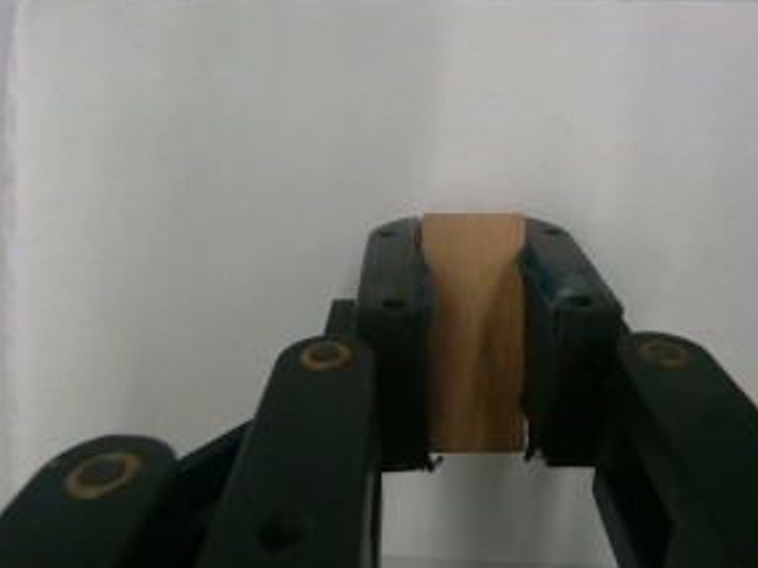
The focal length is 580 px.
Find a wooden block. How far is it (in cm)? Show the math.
Position in the image: (473, 329)
Edges: (473, 214), (473, 452)
Apparent span = 452 - 214 = 238 px
Physical span ≈ 3.8 cm
Depth = focal length * physical span / apparent span = 580 * 3.8 / 238 = 9.3 cm
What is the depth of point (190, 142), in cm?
10.6
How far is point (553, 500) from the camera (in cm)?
11.0
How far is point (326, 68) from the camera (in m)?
0.104
